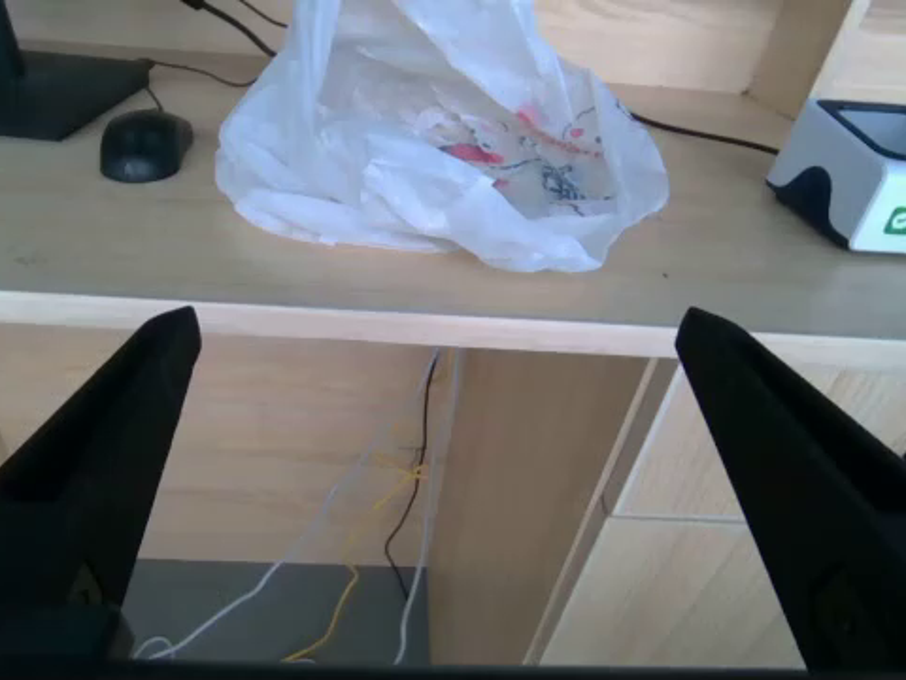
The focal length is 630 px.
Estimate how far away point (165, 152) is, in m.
0.421
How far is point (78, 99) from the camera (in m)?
0.510
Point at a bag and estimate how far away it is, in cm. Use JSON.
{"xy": [504, 152], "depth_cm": 49.7}
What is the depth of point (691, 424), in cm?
36.4
